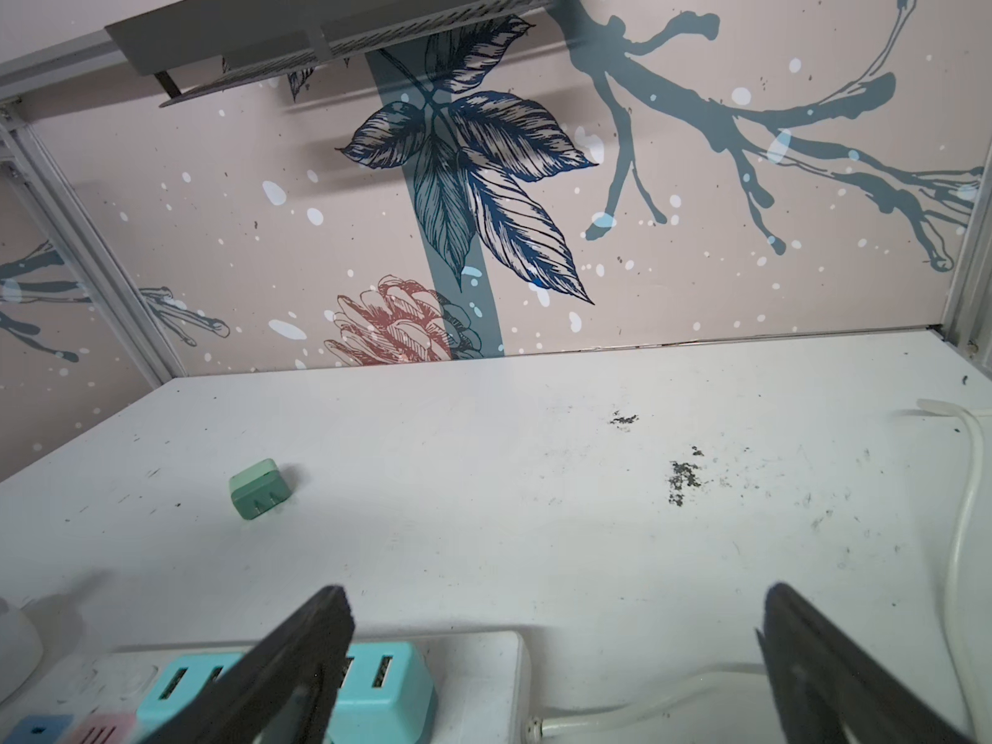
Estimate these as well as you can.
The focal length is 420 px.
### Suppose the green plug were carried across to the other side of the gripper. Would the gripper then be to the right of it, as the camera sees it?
no

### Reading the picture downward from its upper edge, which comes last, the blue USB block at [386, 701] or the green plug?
the blue USB block

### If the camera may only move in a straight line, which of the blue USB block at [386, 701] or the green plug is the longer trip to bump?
the green plug

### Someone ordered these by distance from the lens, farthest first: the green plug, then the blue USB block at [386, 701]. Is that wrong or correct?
correct

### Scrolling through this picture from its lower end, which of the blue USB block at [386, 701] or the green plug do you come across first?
the blue USB block

